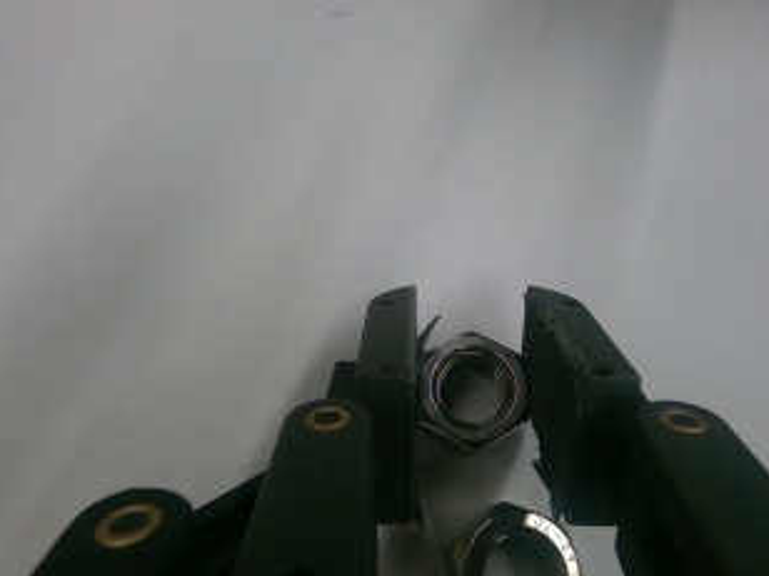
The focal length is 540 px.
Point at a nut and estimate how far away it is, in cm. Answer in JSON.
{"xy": [470, 360], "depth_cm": 9.1}
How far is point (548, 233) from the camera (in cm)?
13.5
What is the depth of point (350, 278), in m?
0.121
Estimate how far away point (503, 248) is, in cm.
13.1
